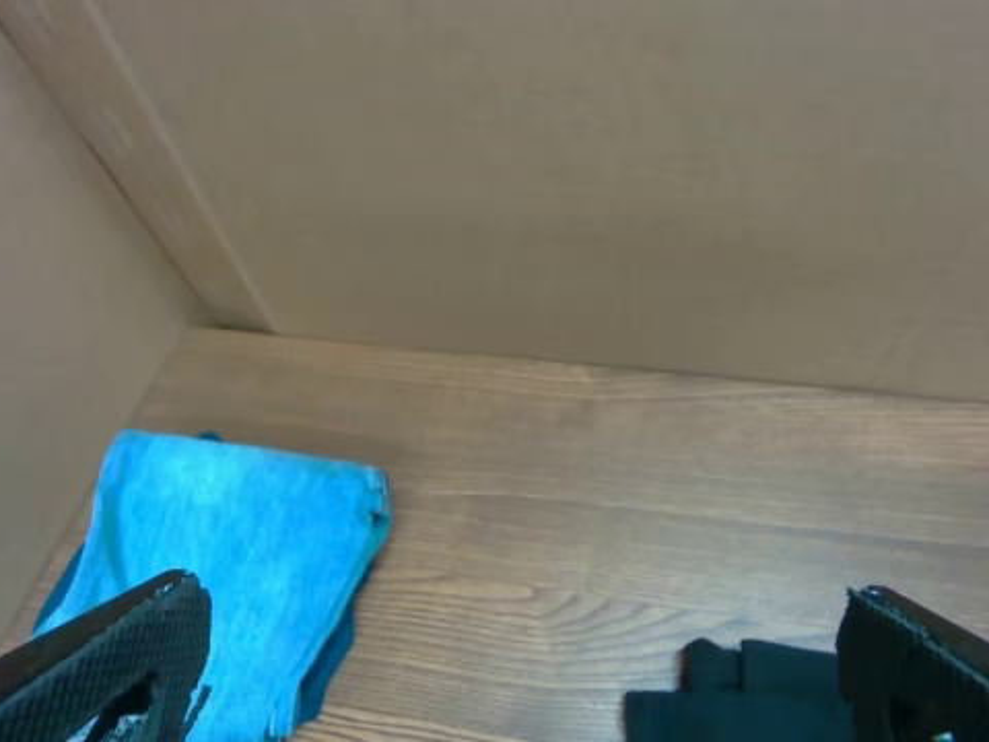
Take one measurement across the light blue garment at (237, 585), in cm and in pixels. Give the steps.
Real span ~ 21.6 cm
Edges: (91, 527), (334, 624)
Apparent span = sqrt((334 - 91)**2 + (624 - 527)**2) = 262 px
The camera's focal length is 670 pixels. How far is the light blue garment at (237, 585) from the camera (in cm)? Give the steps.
Depth = focal length * real span / apparent span = 670 * 21.6 / 262 = 55.2 cm
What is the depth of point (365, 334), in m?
0.767
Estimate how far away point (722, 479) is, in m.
0.657
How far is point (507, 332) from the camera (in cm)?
72.2
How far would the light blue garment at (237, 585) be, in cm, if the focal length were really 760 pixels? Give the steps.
Depth = focal length * real span / apparent span = 760 * 21.6 / 262 = 62.7 cm
